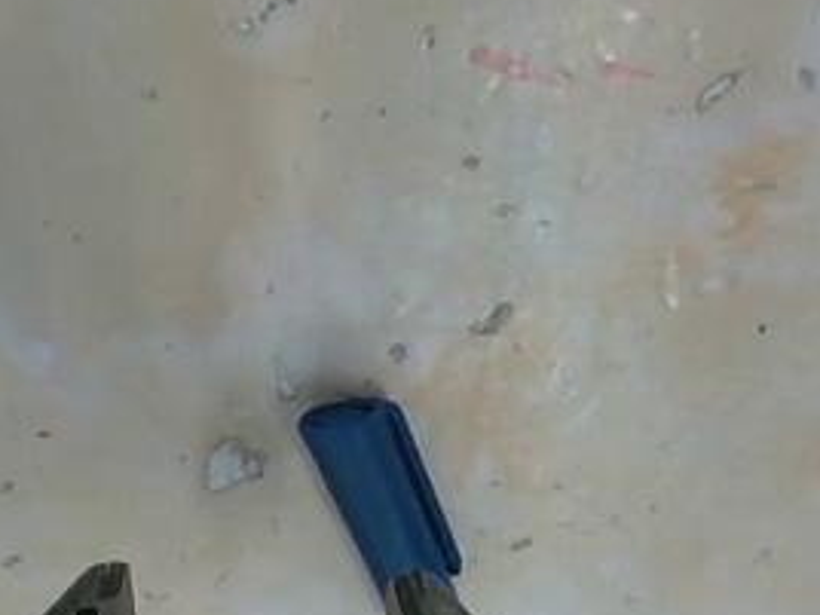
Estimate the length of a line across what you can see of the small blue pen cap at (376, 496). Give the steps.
Physical size: about 1.4 cm
Opposite edges: (339, 515), (427, 471)
Size in the image = sqrt((427 - 339)^2 + (515 - 471)^2) = 98 px
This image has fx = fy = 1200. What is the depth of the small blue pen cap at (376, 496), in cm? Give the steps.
Distance = focal length * physical size / size in the image = 1200 * 1.4 / 98 = 17.1 cm
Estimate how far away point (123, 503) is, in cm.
17.7
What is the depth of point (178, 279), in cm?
16.4
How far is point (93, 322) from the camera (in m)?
0.17
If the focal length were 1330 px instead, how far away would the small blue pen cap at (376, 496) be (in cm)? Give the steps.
Distance = focal length * physical size / size in the image = 1330 * 1.4 / 98 = 19.0 cm
